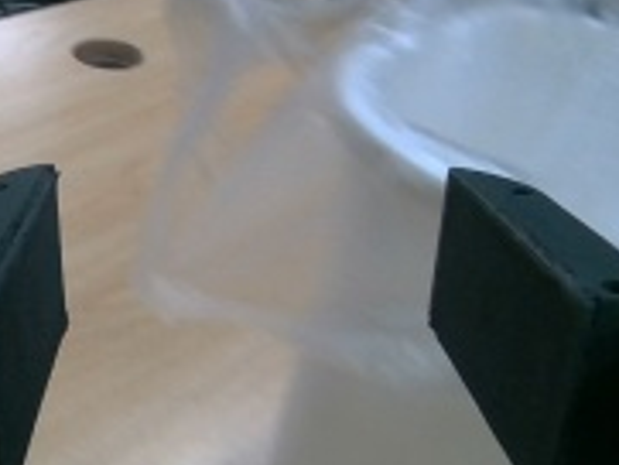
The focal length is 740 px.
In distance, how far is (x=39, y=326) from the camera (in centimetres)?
9.2

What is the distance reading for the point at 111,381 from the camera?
10.85 inches

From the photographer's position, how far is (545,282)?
8.4 centimetres

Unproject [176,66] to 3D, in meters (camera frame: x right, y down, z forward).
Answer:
(-0.092, -0.113, 0.499)

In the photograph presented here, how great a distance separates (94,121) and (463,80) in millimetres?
274

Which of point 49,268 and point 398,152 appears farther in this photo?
point 398,152

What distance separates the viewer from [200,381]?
0.286 meters

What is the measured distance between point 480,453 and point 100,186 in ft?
0.856

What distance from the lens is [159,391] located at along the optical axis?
0.277 metres

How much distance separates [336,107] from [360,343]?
0.180 feet

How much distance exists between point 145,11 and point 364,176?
47.5cm

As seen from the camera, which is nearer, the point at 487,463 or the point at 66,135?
the point at 487,463

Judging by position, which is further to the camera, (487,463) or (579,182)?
(579,182)

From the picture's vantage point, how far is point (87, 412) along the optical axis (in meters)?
0.261

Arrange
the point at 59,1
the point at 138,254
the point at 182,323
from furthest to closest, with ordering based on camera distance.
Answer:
the point at 59,1, the point at 138,254, the point at 182,323

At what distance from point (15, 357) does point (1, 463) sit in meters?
0.012

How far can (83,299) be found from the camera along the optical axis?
0.307 metres

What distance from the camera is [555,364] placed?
83 mm

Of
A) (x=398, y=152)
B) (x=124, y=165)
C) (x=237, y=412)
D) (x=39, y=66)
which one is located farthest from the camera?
(x=39, y=66)

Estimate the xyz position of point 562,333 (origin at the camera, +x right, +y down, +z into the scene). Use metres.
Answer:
(0.026, 0.011, 0.081)

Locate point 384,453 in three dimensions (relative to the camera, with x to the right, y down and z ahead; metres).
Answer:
(0.018, 0.055, 0.189)

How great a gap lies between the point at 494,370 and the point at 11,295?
0.192 ft

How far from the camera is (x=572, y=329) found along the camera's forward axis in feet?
0.260
